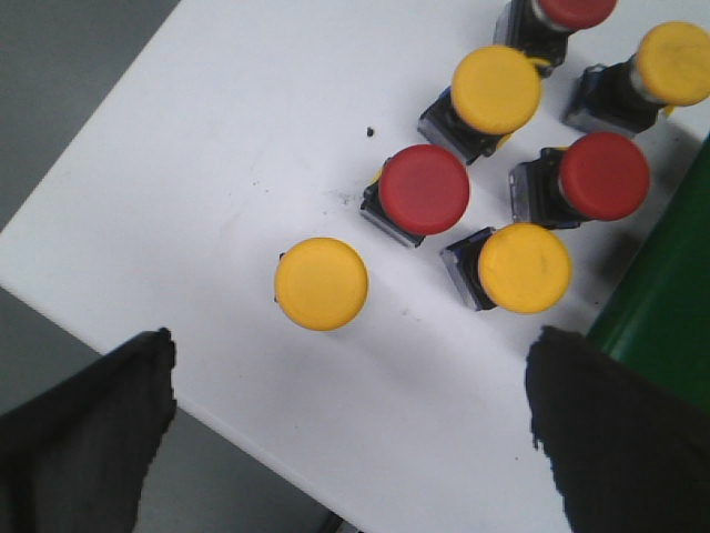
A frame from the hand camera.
In this picture, how far from the camera is the spot at (209, 126)? (Unit: millimeters) Digits only.
296
In this picture, how far from the camera is the spot at (246, 383)? (Unit: millimeters) Digits only.
287
In this picture, how far from the camera is the spot at (210, 403)? (Unit: millimeters) Digits only.
285
In this picture, how far from the camera is the spot at (415, 229)? (Unit: millimeters) Digits only.
224
